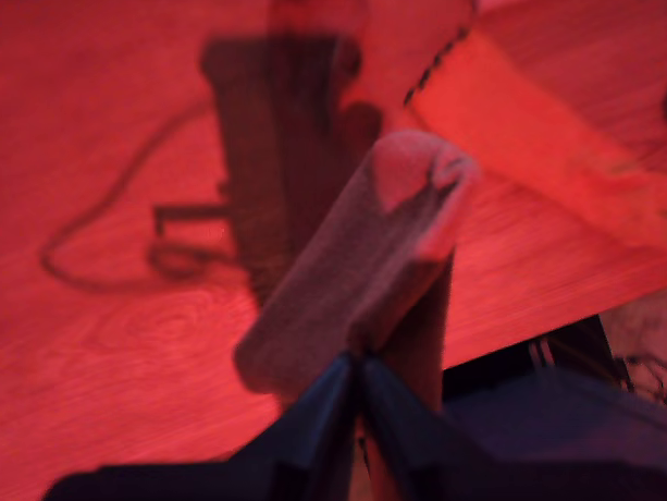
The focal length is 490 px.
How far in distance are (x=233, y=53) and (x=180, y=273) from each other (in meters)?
0.141

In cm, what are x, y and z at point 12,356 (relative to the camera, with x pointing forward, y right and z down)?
(31.8, -20.5, 6.8)

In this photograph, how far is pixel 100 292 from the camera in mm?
316

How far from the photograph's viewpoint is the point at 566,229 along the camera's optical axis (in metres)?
0.325

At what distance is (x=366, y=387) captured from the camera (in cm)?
11.1

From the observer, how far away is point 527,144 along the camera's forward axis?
30.4 centimetres

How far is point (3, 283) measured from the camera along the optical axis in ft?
1.027

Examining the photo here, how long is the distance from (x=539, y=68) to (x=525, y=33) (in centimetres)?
2.3

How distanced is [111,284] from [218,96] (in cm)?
13.6

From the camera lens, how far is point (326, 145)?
0.313 metres

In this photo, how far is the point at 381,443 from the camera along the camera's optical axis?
0.096 m

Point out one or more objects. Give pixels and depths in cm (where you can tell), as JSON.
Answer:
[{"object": "dark maroon sock", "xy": [356, 277]}, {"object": "wooden desk", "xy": [116, 352], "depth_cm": 32.1}]

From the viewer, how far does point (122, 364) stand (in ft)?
1.055

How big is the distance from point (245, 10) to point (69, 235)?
0.579 ft

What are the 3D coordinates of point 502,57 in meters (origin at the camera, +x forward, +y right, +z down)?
(0.304, 0.103, -0.118)
